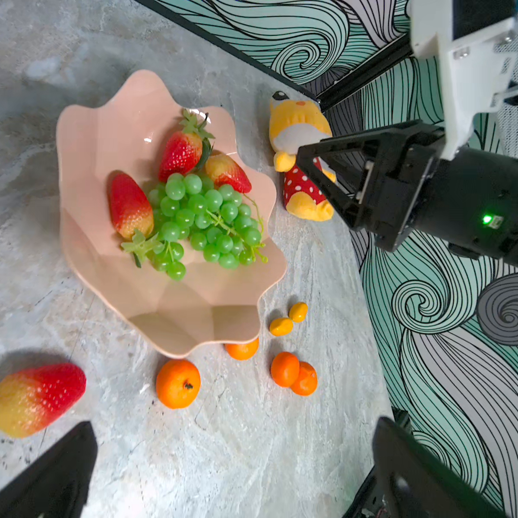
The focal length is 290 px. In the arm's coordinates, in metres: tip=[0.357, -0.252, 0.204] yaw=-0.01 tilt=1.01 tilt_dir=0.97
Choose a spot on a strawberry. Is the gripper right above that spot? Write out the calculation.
Strawberry: at (223, 169)
Going straight down, the gripper lands at: (76, 398)
Offset right in the image ≈ 0.101 m
Offset up in the image ≈ 0.210 m
Image right, in the arm's axes = (cos(yaw), sin(yaw)) = (cos(-0.01), sin(-0.01)) = (1.000, -0.010)
Image up, in the arm's axes = (-sin(yaw), cos(yaw)) = (0.010, 1.000)
Move = offset right * image right + offset up * image up = 0.101 * (1.000, -0.010) + 0.210 * (0.010, 1.000) = (0.103, 0.209) m
Goal = tip + move = (0.357, -0.252) + (0.103, 0.209) = (0.460, -0.043) m
Distance to move = sqrt(0.103^2 + 0.209^2) = 0.233 m
Lined up (within 0.02 m)? 0.233 >= 0.02, so no
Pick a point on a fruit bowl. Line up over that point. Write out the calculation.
Fruit bowl: at (191, 311)
Going straight down, the gripper lands at: (76, 398)
Offset right in the image ≈ 0.093 m
Offset up in the image ≈ 0.070 m
Image right, in the arm's axes = (cos(yaw), sin(yaw)) = (cos(-0.01), sin(-0.01)) = (1.000, -0.010)
Image up, in the arm's axes = (-sin(yaw), cos(yaw)) = (0.010, 1.000)
Move = offset right * image right + offset up * image up = 0.093 * (1.000, -0.010) + 0.070 * (0.010, 1.000) = (0.094, 0.069) m
Goal = tip + move = (0.357, -0.252) + (0.094, 0.069) = (0.451, -0.183) m
Distance to move = sqrt(0.094^2 + 0.069^2) = 0.117 m
Lined up already (within 0.02 m)? 0.117 >= 0.02, so no
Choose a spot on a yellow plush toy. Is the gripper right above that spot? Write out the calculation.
Yellow plush toy: at (301, 126)
Going straight down, the gripper lands at: (76, 398)
Offset right in the image ≈ 0.251 m
Offset up in the image ≈ 0.350 m
Image right, in the arm's axes = (cos(yaw), sin(yaw)) = (cos(-0.01), sin(-0.01)) = (1.000, -0.010)
Image up, in the arm's axes = (-sin(yaw), cos(yaw)) = (0.010, 1.000)
Move = offset right * image right + offset up * image up = 0.251 * (1.000, -0.010) + 0.350 * (0.010, 1.000) = (0.255, 0.347) m
Goal = tip + move = (0.357, -0.252) + (0.255, 0.347) = (0.612, 0.095) m
Distance to move = sqrt(0.255^2 + 0.347^2) = 0.431 m
Lined up (within 0.02 m)? 0.431 >= 0.02, so no
